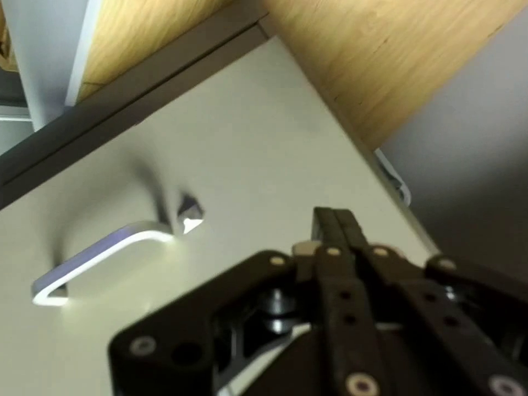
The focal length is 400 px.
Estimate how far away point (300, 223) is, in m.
0.257
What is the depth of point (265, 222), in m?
0.263
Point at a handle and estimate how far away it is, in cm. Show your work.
Location: (50, 295)
Opposite edges: (32, 302), (162, 223)
Size in the image = √((162 - 32)² + (302 - 223)²) = 152 px
Physical size ≈ 9.7 cm
Distance = focal length × physical size / size in the image = 400 × 9.7 / 152 = 25.5 cm
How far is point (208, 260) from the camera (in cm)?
26.2
